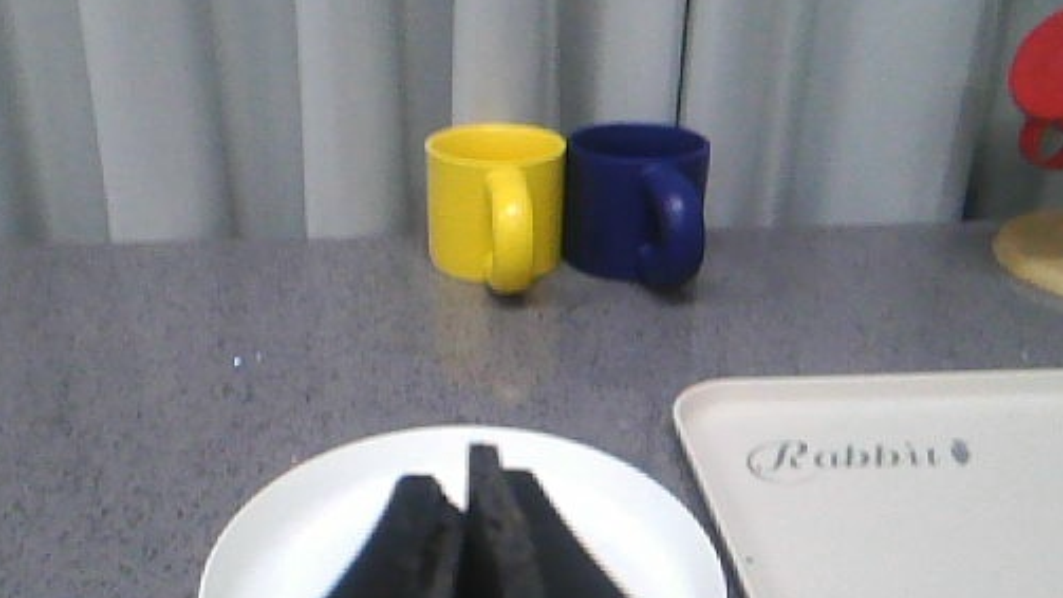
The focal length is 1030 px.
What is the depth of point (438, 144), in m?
0.663
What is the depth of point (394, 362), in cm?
55.7
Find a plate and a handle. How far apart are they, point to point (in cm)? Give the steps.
Plate: at (282, 552), depth ~ 40.6 cm
Handle: at (512, 214), depth ~ 58.9 cm
Gap in the image plane ~ 17.8 cm
Depth gap = 58.9 - 40.6 = 18.3 cm
Total distance = sqrt(gap in the image plane**2 + depth gap**2) = sqrt(17.8**2 + 18.3**2) = 25.5 cm
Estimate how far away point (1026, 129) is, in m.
0.612
